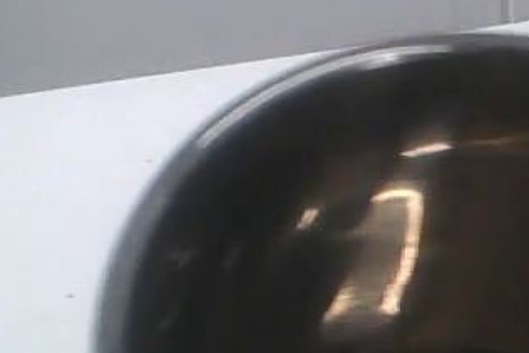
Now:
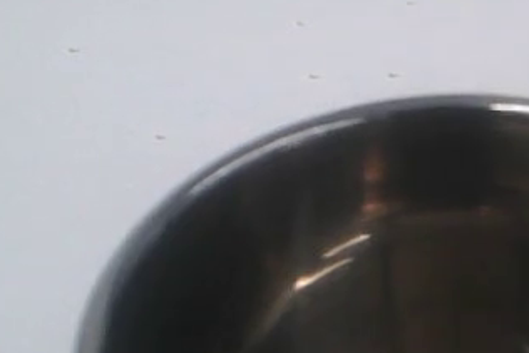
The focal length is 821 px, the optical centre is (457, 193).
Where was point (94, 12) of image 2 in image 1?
[158, 128]
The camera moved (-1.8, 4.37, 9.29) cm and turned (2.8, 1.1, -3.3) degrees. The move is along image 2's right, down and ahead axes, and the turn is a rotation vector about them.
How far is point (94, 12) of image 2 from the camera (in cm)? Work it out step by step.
Match in image 1: (158, 128)
Lens distortion: small
Without the rotation = (158, 128) rotated by (-2.8, -1.1, 3.3) degrees = (144, 150)
Disparity in y = 150 - 12 = 138 px
Pixels from centre = 150 - 193 = -43 px
Depth = (focal length * move down - pixels from centre * move ahead) / disparity = (821 * 4.37 - (-43) * 9.29) / 138 = (3587.77 - (-399.47)) / 138 = 3987.24 / 138 = 28.9 cm
